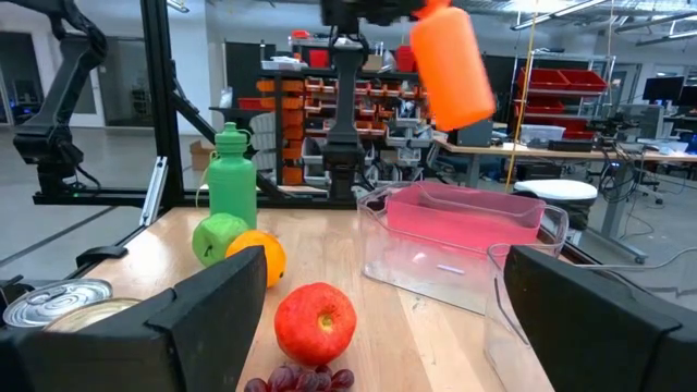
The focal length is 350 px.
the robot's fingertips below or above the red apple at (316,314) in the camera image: Above.
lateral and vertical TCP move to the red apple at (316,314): 42mm left, 148mm down.
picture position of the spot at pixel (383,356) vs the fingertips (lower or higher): Lower.
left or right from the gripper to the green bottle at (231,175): Left.
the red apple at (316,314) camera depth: 304mm.
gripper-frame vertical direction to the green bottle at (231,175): Down.
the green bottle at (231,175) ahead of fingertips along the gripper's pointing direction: 382mm.
